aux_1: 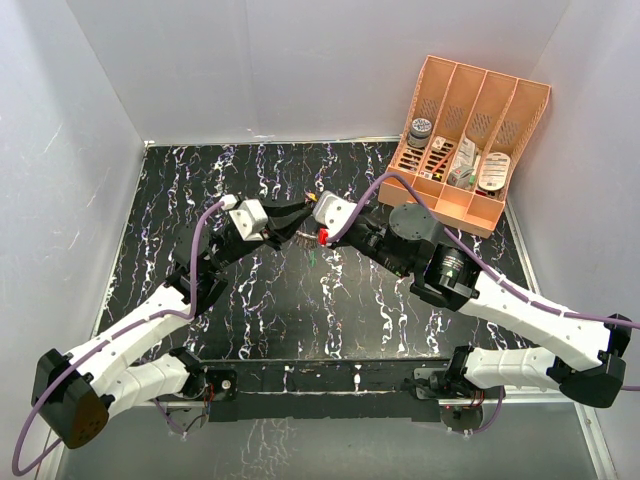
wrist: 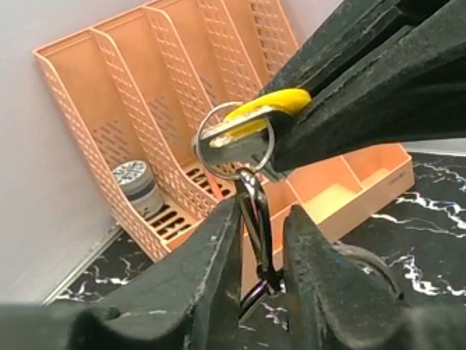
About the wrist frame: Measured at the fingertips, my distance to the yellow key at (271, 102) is 4 cm.
